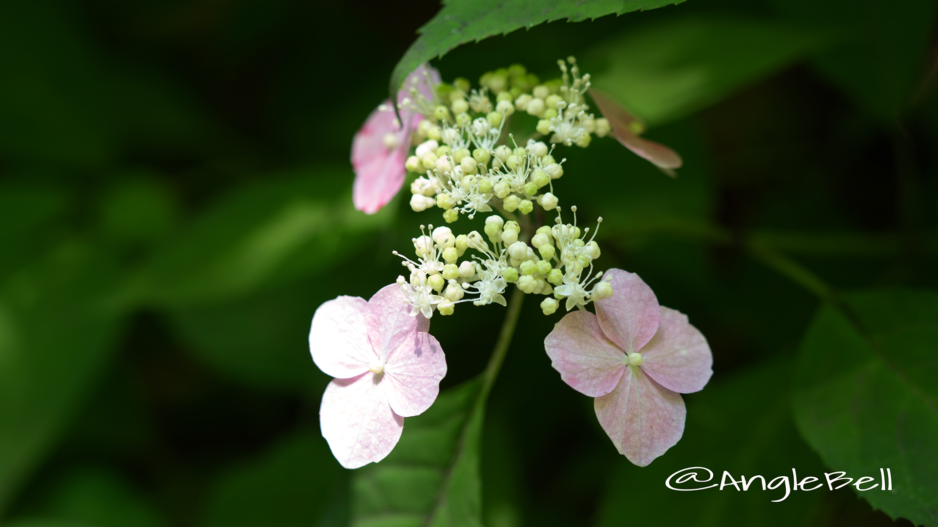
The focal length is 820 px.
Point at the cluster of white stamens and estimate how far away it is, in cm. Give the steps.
Pixel: (504, 189)
Opposite edges: (491, 303), (511, 67)
Apparent size = sqrt((511 - 491)**2 + (303 - 67)**2) = 237 px
Physical size ~ 3.6 cm
Distance from the camera = focal length * physical size / apparent size = 820 * 3.6 / 237 = 12.5 cm
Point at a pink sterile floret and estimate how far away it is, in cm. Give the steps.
Pixel: (625, 383)
Opposite edges: (604, 275), (666, 449)
Apparent size = sqrt((666 - 604)**2 + (449 - 275)**2) = 185 px
Physical size ~ 2.7 cm
Distance from the camera = focal length * physical size / apparent size = 820 * 2.7 / 185 = 12.0 cm
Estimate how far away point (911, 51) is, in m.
0.178
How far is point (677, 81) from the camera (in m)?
0.173
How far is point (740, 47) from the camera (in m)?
0.175
